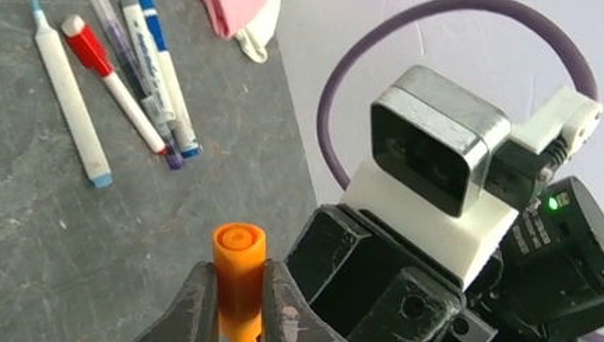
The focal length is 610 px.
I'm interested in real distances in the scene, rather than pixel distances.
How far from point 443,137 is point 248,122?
1.370 feet

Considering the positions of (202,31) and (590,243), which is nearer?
(590,243)

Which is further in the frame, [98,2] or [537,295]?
[98,2]

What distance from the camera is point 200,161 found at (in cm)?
48.6

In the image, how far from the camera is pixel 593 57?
0.70 metres

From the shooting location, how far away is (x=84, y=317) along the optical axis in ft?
1.03

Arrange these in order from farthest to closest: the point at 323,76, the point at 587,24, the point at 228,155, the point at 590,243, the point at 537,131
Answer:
1. the point at 323,76
2. the point at 587,24
3. the point at 228,155
4. the point at 590,243
5. the point at 537,131

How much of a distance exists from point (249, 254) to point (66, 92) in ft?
0.80

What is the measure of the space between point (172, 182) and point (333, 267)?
24.6 centimetres

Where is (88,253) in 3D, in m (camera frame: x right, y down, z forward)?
(-0.121, 0.047, 0.331)

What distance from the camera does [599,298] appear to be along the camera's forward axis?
0.27 meters

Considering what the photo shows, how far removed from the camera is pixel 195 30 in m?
0.54

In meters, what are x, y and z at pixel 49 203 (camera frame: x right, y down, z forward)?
(-0.135, 0.017, 0.312)

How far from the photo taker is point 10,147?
294 millimetres

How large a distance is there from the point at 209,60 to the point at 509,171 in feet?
1.28

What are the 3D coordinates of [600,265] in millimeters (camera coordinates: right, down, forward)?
(123, 40, 260)

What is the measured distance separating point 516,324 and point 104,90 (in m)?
0.28

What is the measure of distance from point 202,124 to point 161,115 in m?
0.08

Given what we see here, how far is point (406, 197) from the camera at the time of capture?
0.23 m

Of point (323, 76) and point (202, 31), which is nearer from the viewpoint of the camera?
point (202, 31)

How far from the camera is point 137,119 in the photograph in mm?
401

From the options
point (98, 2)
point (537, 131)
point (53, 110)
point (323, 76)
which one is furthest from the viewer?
point (323, 76)

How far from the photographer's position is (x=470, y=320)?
0.21m
